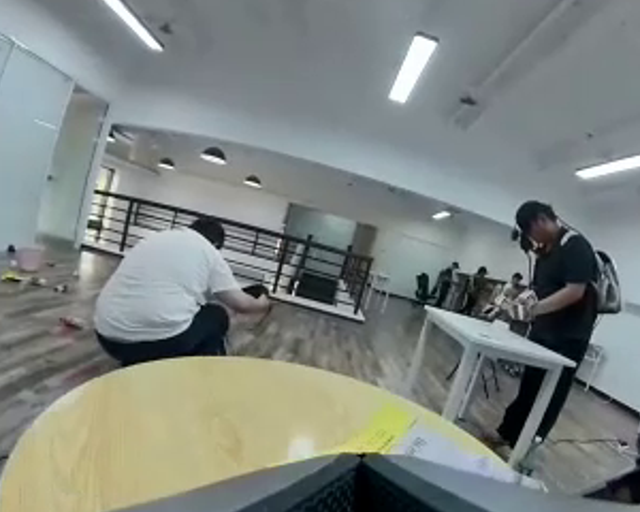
The front-to-back separation from pixel (598, 94) back to pixel (348, 165) is 204 centimetres.
distance from pixel (602, 272) to pixel (598, 94) is roughly 265 centimetres
The picture puts pixel (602, 272) at a depth of 148 centimetres.
The range from the camera to pixel (109, 120) is 461 centimetres.
Of pixel (333, 50) and pixel (222, 323), the one with the larger depth is pixel (333, 50).
The distance of pixel (348, 165) from pixel (109, 120) is about 380 centimetres.
The distance between the lens and pixel (485, 48) is 302 centimetres.
Pixel (333, 50) and pixel (485, 48) are 195 centimetres apart.
